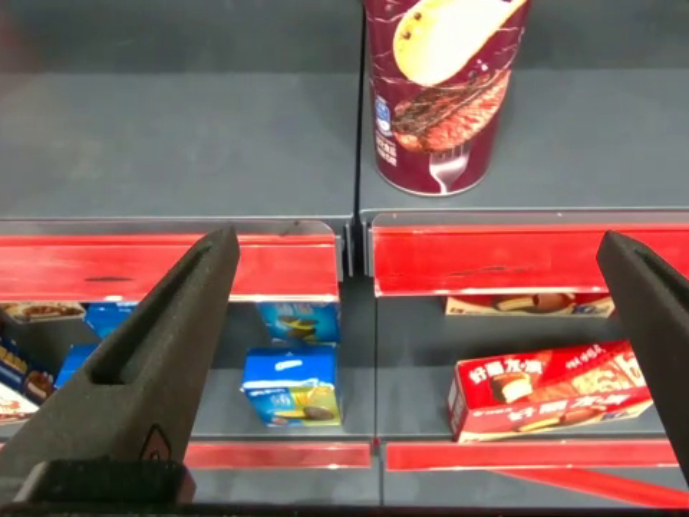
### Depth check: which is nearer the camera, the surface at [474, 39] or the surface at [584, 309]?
surface at [474, 39]

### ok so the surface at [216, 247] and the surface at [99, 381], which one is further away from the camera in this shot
surface at [216, 247]

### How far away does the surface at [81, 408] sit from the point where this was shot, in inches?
2.9

